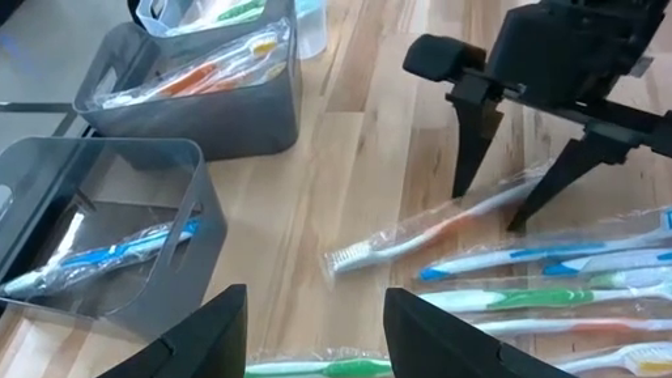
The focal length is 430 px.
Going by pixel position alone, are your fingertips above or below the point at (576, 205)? In the image, the fingertips are below the point at (576, 205).
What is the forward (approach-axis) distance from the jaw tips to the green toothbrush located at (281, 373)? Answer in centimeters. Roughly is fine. Close to 13 cm.
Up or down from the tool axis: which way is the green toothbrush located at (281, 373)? Move the gripper down.
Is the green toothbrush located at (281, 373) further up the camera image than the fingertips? No.
